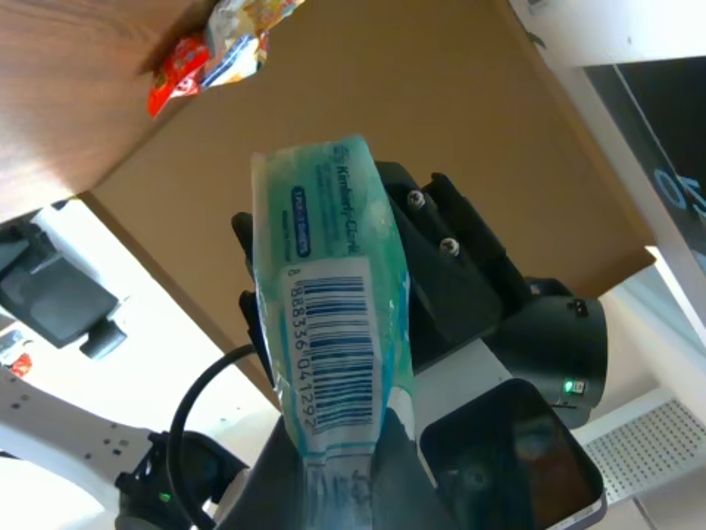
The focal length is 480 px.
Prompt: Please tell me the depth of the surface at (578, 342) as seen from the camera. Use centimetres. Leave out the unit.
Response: 22.5

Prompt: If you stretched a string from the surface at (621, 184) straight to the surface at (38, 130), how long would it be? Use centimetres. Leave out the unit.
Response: 88.8

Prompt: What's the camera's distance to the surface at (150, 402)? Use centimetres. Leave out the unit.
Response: 271.4

